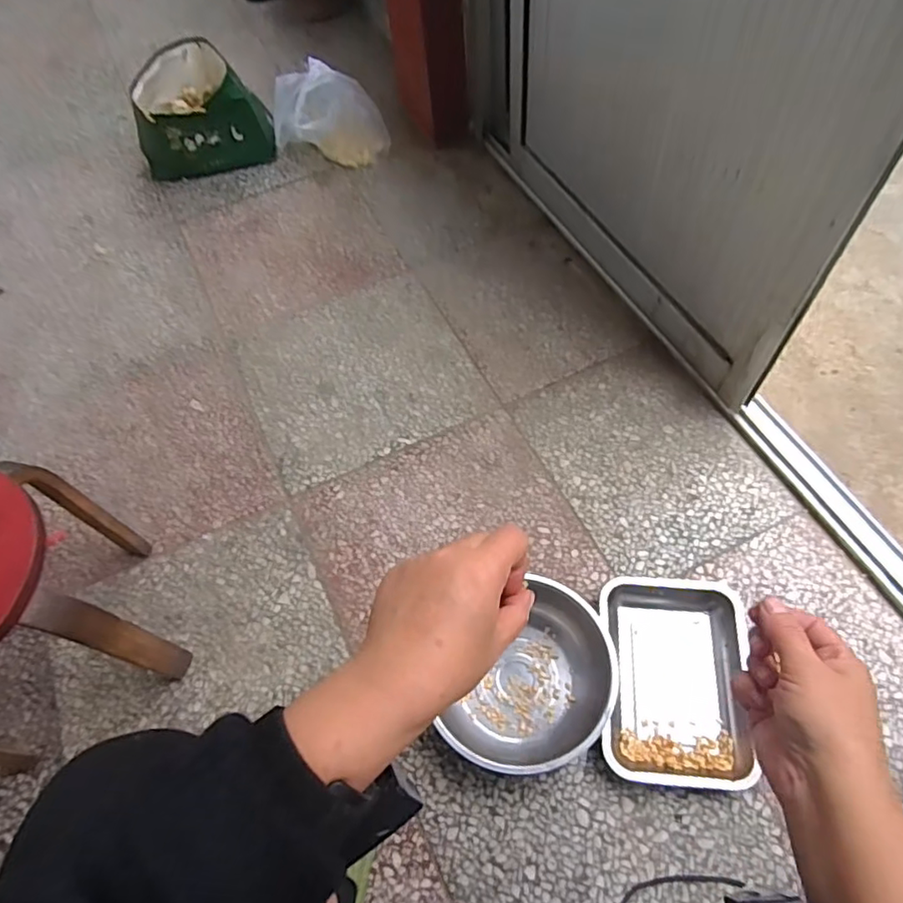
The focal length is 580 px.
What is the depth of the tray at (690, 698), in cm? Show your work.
Endpoints: (682, 579), (682, 789)
Physical size ≈ 28.3 cm
Size in the image = 789 - 579 = 210 px
Depth = focal length · physical size / size in the image = 580 · 28.3 / 210 = 78.2 cm
